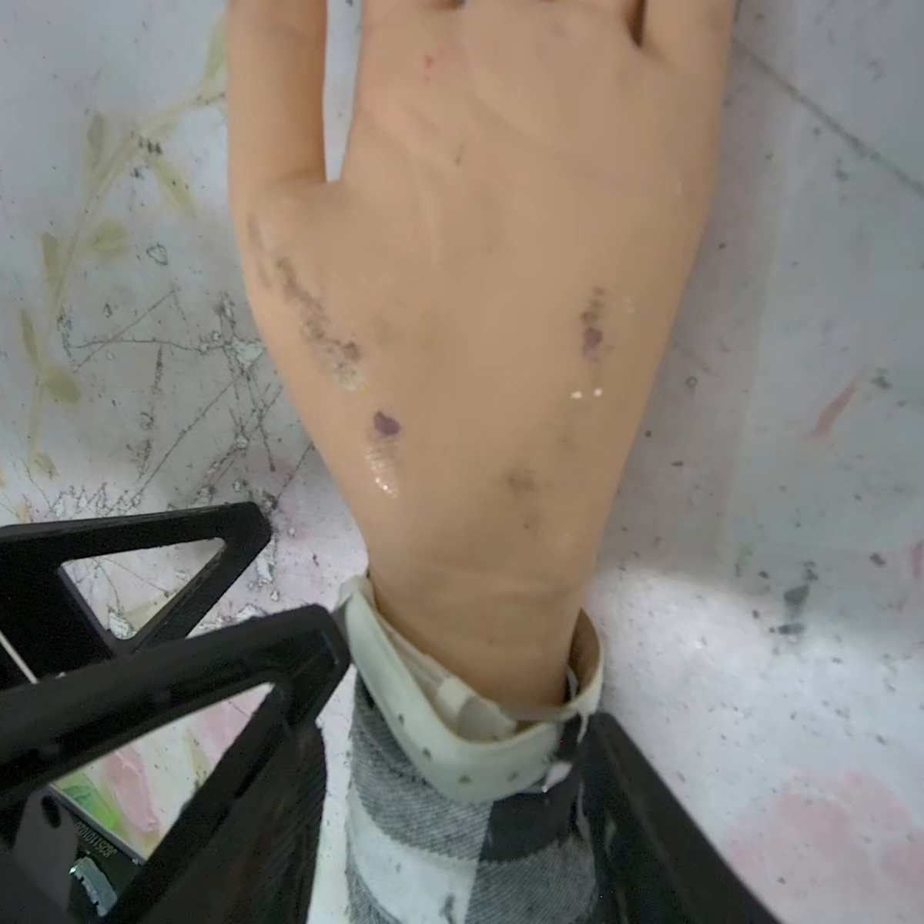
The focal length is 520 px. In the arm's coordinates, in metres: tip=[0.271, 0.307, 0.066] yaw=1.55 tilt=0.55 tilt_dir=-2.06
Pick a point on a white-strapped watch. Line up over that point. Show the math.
White-strapped watch: pixel (483, 752)
Spot straight below the gripper: (453, 746)
Gap right in the picture ~ 0.005 m
Gap up in the picture ~ -0.001 m
Picture right, in the arm's axes = (cos(yaw), sin(yaw)) = (cos(1.55), sin(1.55)) = (0.021, 1.000)
Picture up, in the arm's axes = (-sin(yaw), cos(yaw)) = (-1.000, 0.021)
Move = gap right * picture right + gap up * picture up = 0.005 * (0.021, 1.000) + (-0.001) * (-1.000, 0.021) = (0.001, 0.005) m
Target = tip + move = (0.271, 0.307) + (0.001, 0.005) = (0.272, 0.312) m
Length of the move = sqrt(0.001**2 + 0.005**2) = 0.005 m
Lined up already (within 0.02 m)? 0.005 < 0.02, so yes
